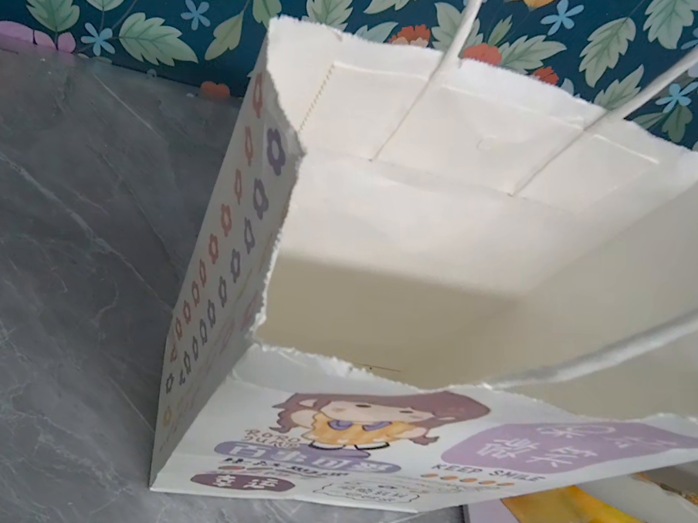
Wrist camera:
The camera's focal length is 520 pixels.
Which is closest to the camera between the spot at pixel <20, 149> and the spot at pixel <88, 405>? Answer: The spot at pixel <88, 405> is nearer.
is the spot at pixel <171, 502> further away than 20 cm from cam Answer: yes
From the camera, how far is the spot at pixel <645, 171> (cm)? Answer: Close to 26.1 cm.
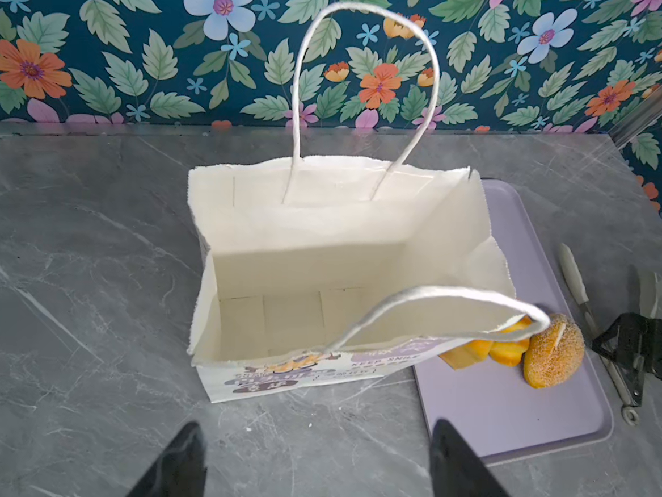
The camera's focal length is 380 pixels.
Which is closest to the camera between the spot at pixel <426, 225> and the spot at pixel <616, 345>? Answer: The spot at pixel <426, 225> is nearer.
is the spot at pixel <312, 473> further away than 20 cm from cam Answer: yes
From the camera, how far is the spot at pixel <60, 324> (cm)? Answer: Close to 42.8 cm.
